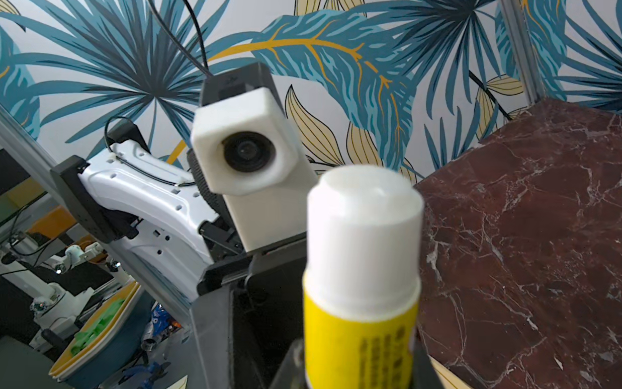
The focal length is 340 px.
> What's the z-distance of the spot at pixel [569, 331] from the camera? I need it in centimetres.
39.6 centimetres
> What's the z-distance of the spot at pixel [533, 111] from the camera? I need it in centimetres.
74.0 centimetres
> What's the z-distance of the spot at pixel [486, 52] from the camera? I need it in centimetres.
75.3 centimetres
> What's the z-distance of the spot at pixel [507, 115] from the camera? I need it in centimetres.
82.7 centimetres
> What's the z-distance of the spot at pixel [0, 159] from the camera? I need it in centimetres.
81.7 centimetres
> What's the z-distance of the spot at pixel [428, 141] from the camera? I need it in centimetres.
82.8 centimetres
